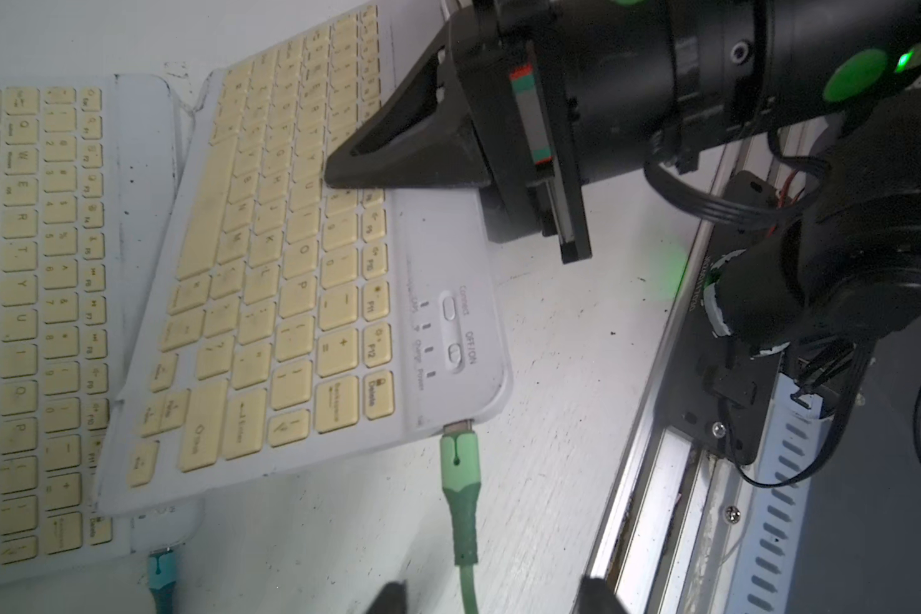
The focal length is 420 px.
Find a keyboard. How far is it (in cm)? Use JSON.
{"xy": [16, 342], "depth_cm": 20.3}
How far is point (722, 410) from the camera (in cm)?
26.7
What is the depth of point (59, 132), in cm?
22.6
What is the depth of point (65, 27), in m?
0.240
